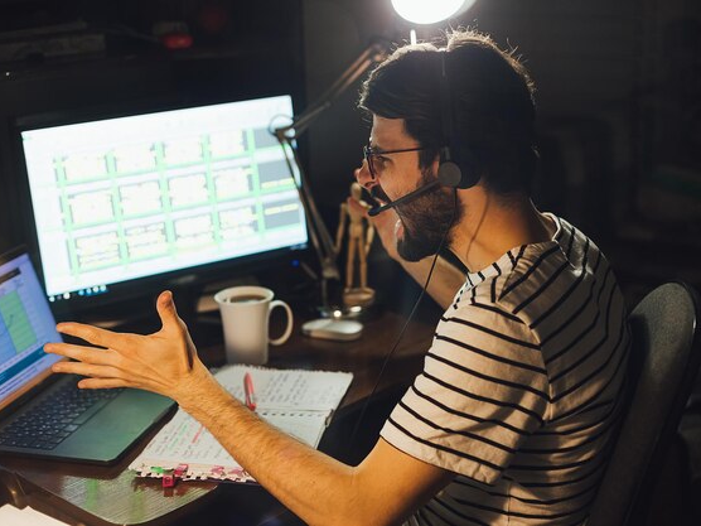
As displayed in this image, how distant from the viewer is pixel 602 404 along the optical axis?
1156 mm

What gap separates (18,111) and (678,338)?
126 centimetres

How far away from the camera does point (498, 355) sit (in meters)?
1.08

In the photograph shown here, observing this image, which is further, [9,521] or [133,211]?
[133,211]

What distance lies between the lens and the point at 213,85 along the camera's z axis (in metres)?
2.05

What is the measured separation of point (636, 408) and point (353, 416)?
691 mm

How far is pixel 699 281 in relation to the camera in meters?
2.09

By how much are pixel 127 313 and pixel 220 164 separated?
36 cm

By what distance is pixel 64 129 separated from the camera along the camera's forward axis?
1.62 meters

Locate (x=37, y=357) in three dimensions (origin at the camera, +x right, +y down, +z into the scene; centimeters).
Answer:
(-53, 16, 152)

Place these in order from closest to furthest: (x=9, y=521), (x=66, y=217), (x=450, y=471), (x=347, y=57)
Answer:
1. (x=450, y=471)
2. (x=9, y=521)
3. (x=66, y=217)
4. (x=347, y=57)

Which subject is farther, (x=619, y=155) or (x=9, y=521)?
(x=619, y=155)

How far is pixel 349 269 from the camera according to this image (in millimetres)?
1925

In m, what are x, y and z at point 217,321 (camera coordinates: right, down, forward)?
(-0.27, 0.12, 1.83)

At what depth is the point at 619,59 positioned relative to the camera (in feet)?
6.84

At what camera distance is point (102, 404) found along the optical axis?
4.87 feet

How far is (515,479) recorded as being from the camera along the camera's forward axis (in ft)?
3.89

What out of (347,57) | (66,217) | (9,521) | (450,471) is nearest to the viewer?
(450,471)

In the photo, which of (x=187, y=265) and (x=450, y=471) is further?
(x=187, y=265)

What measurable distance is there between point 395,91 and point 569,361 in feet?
1.46

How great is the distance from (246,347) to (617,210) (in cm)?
103

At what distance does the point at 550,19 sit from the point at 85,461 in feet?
4.92

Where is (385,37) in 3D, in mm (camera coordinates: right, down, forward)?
(71, -459, 1820)
